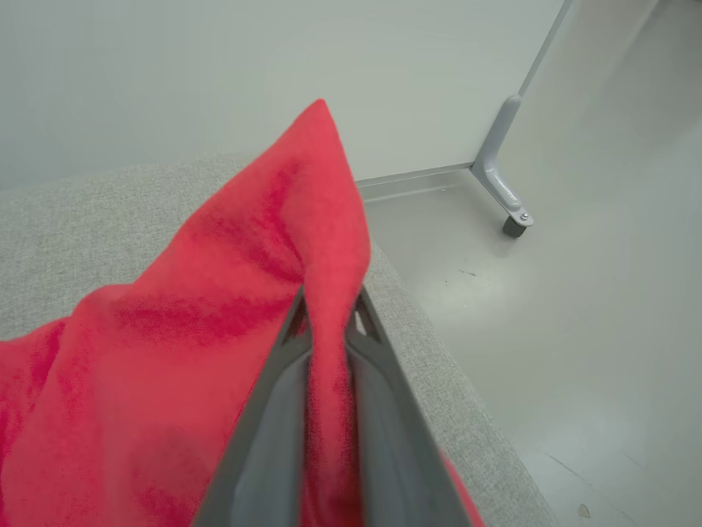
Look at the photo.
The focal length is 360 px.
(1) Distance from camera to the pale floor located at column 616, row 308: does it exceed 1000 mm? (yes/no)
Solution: No
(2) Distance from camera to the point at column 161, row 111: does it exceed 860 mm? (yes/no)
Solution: No
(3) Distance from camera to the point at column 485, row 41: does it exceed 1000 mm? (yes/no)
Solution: No
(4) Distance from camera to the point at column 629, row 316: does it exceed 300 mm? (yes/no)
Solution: Yes
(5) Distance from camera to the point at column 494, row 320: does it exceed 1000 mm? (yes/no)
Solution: No
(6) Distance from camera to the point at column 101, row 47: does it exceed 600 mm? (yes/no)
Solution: No
